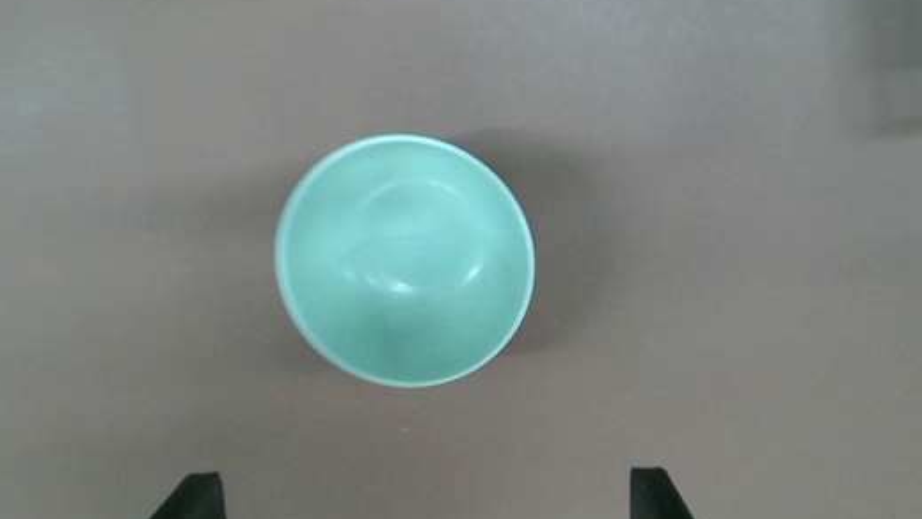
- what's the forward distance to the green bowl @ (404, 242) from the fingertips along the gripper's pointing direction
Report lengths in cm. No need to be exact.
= 24
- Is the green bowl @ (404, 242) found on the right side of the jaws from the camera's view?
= No.
